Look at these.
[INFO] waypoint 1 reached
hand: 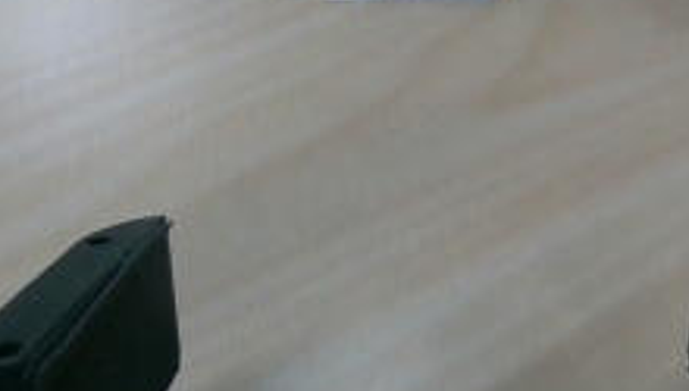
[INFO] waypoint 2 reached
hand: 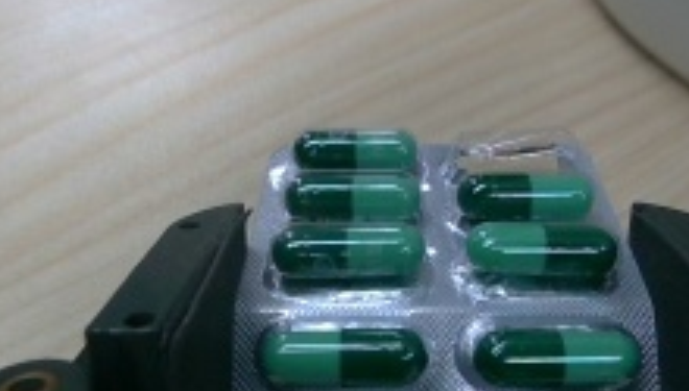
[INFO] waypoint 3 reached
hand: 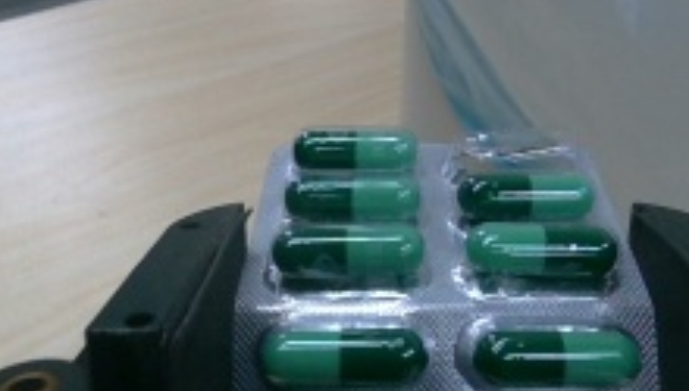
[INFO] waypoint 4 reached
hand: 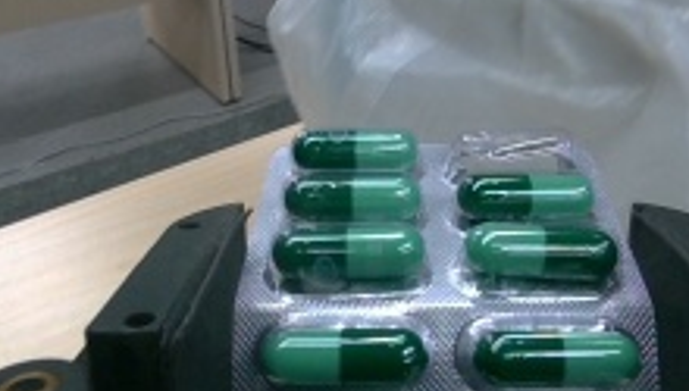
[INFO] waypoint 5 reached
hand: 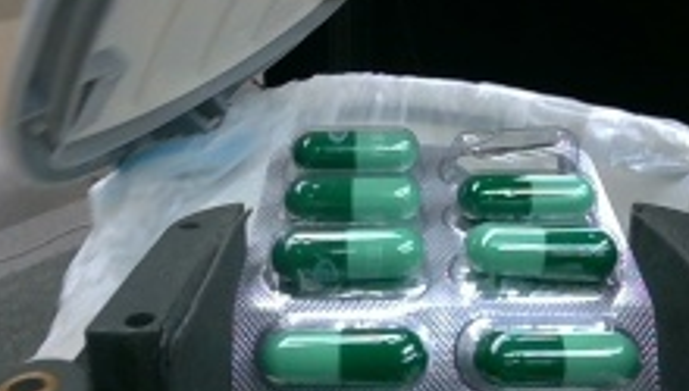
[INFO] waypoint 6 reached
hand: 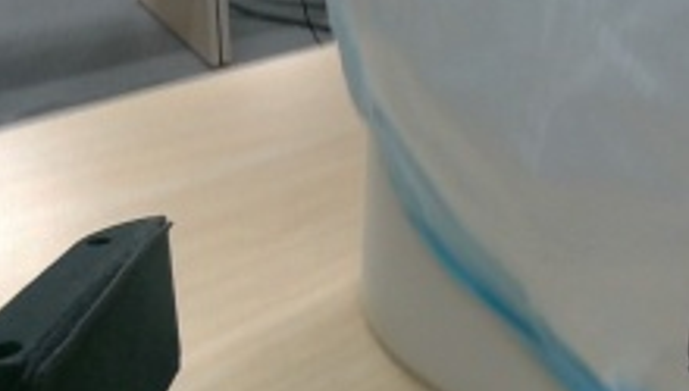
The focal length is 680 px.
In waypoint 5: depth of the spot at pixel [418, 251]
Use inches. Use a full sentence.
The z-distance from the camera to the spot at pixel [418, 251] is 3.5 inches.
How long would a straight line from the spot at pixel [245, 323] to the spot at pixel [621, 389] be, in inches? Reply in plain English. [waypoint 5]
Straight-line distance, the spot at pixel [245, 323] to the spot at pixel [621, 389]: 1.9 inches.
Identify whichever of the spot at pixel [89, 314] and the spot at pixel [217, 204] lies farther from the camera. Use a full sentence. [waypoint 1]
Of the pair the spot at pixel [89, 314] and the spot at pixel [217, 204], the one farther out is the spot at pixel [217, 204].
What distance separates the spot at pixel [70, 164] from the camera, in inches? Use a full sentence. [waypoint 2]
The spot at pixel [70, 164] sits 6.1 inches from the camera.
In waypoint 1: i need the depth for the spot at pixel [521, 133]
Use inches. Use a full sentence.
From the lens, the spot at pixel [521, 133] is about 6.2 inches away.
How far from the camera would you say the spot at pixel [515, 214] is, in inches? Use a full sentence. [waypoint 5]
The spot at pixel [515, 214] sits 3.8 inches from the camera.
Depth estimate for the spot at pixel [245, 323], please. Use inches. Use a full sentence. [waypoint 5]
The distance between the lens and the spot at pixel [245, 323] is 3.4 inches.
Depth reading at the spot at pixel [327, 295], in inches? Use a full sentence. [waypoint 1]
The distance between the camera and the spot at pixel [327, 295] comes out to 5.3 inches.
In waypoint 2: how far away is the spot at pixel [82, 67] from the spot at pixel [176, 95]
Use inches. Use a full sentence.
In the real scene, the spot at pixel [176, 95] and the spot at pixel [82, 67] are separated by 1.0 inches, point to point.
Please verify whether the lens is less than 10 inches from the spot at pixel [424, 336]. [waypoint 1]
Yes.
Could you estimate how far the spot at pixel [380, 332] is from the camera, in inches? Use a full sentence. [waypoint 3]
Along the camera's viewing axis, the spot at pixel [380, 332] is 3.2 inches out.
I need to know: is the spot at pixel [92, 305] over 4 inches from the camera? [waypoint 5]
Yes.
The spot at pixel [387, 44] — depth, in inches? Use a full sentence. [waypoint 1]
From the lens, the spot at pixel [387, 44] is about 6.8 inches away.
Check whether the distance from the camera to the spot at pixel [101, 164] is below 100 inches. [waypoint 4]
Yes.
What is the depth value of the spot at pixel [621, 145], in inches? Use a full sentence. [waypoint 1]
The spot at pixel [621, 145] lies at roughly 6.1 inches from the camera.
